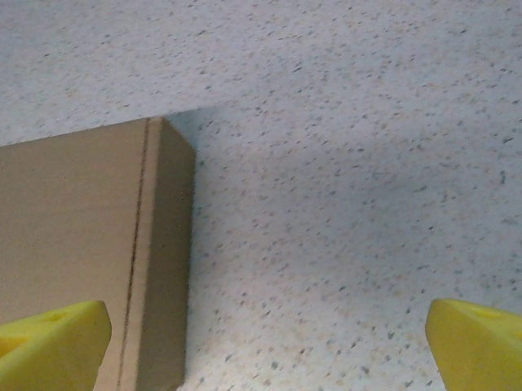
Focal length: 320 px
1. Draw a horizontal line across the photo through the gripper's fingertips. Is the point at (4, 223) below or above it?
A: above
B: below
A
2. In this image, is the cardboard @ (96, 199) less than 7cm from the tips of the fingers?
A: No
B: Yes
A
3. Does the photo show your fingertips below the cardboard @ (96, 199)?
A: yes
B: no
A
